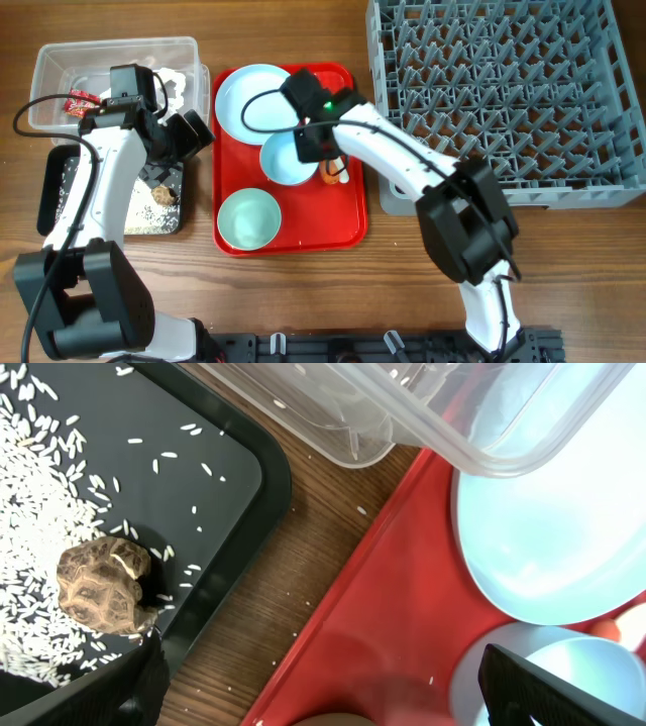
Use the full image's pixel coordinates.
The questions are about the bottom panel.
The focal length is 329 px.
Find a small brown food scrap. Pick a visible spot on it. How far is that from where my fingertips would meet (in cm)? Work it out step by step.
Where the fingertips would meet: at (319, 662), depth ≈ 9.5 cm
Small brown food scrap: at (101, 585), depth ≈ 14.0 cm
Ahead = object depth - fingertip depth = 14.0 - 9.5 = 4.5 cm
Right of the fingertips ≈ -9.4 cm
Down from the fingertips ≈ -1.7 cm
Total distance = √(ahead² + right² + down²) = √(4.5² + (-9.4)² + (-1.7)²) = 10.6 cm
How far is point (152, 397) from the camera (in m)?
0.149
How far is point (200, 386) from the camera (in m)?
0.150
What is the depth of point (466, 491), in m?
0.191
